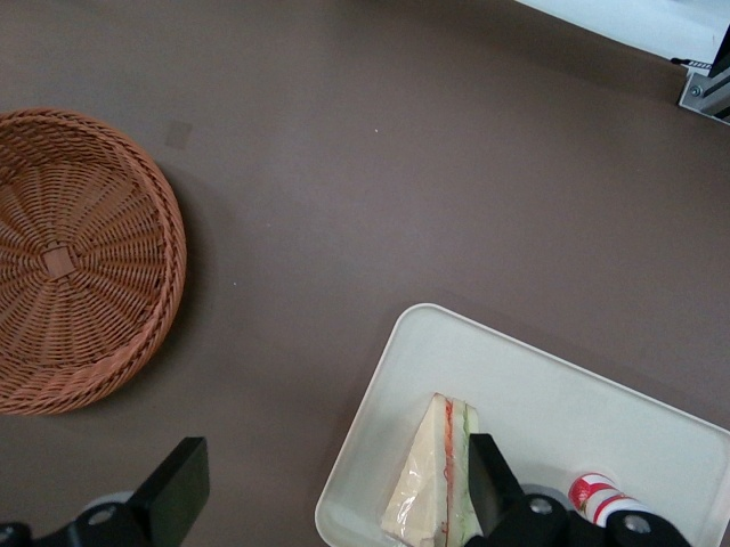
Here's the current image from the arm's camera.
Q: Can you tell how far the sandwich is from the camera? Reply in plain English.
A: It's about 17.0in away.
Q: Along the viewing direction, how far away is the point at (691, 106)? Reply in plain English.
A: That's 18.1in.
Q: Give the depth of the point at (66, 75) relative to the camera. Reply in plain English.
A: 18.8in, roughly.
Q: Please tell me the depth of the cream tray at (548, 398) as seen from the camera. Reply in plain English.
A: Maybe 17.7in.
